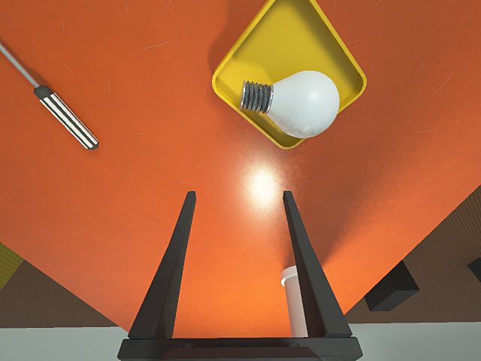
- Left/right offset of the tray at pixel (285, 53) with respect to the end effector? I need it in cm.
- 4.3 cm to the right, roughly.
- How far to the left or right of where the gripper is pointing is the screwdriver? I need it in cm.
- It's 18.5 cm to the left.
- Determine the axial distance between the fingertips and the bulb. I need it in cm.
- 6.4 cm in the pointing direction.
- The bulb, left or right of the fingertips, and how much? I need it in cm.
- Close to 4.6 cm to the right.
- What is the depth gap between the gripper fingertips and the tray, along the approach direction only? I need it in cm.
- About 11.3 cm, forward only.
